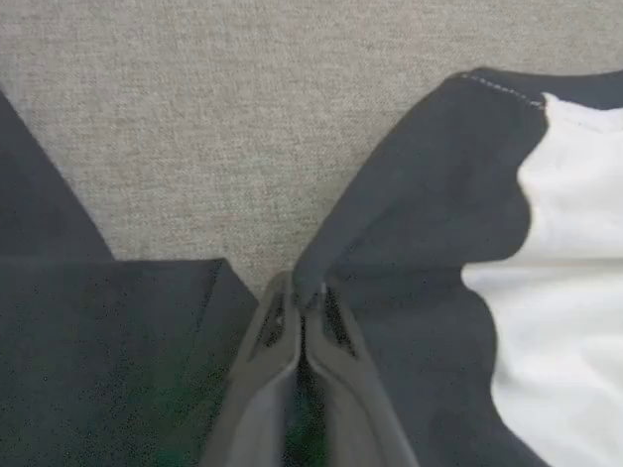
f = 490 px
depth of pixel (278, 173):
5.9in
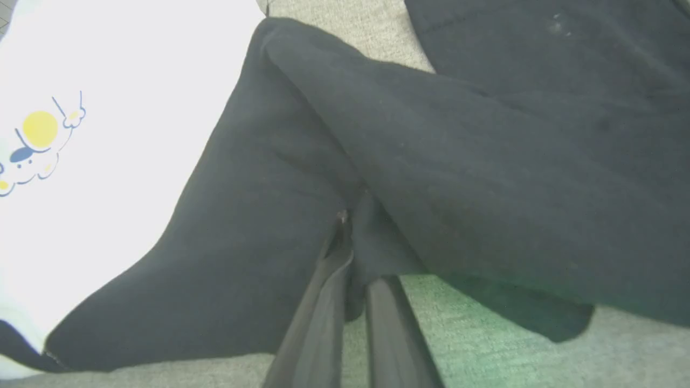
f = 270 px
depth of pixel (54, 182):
5.8in
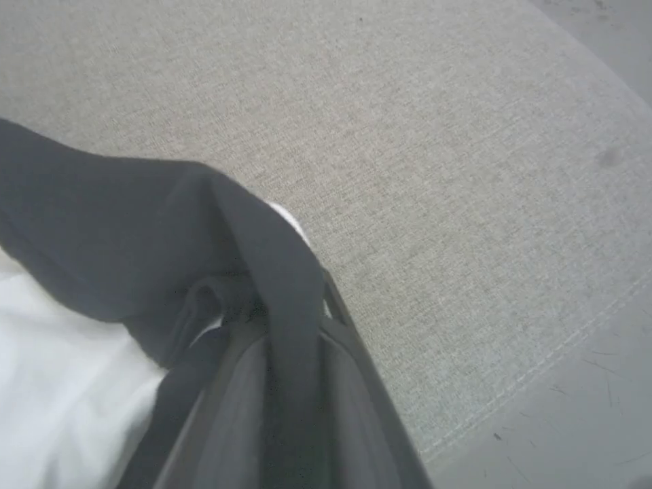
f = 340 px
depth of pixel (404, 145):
7.0in
